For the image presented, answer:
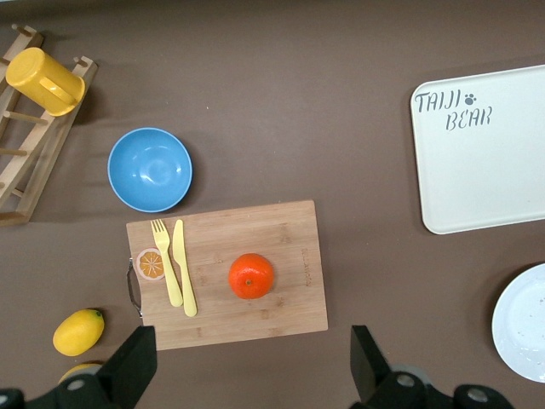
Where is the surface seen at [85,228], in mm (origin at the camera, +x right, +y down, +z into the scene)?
(-338, 37, 583)

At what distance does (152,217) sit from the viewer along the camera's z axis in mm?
581

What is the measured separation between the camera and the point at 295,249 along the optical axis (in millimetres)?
578

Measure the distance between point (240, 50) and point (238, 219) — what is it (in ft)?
0.943

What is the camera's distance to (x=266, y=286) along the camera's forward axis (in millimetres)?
535

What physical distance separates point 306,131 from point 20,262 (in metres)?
0.564

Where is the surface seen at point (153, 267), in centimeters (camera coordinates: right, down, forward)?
(-21.3, 10.5, 57.6)

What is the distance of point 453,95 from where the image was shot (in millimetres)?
566

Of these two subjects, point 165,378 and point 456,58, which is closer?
point 456,58

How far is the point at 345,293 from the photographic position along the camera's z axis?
0.597 meters

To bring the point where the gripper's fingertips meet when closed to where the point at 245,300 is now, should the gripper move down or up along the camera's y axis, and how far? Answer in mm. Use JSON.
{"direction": "down", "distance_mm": 101}

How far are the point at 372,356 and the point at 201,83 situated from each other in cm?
54.2

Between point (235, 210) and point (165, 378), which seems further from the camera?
point (165, 378)

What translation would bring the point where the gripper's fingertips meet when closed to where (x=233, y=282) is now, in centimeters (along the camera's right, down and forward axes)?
(-5.6, 5.7, 36.5)

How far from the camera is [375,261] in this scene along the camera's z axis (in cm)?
59.2

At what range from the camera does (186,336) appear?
0.592 m

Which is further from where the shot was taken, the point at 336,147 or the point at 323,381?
the point at 323,381

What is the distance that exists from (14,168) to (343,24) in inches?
22.82

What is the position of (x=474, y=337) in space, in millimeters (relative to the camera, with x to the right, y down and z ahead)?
(371, 241, 608)

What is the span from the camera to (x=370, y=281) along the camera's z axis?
59.6 centimetres

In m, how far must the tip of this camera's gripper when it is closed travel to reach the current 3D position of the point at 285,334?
0.459

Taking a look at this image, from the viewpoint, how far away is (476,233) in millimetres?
589

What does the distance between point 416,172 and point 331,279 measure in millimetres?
242

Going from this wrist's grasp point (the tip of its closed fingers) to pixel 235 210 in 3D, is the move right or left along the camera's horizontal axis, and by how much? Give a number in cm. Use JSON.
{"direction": "left", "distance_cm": 5.8}

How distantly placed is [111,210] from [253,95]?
32.0 centimetres
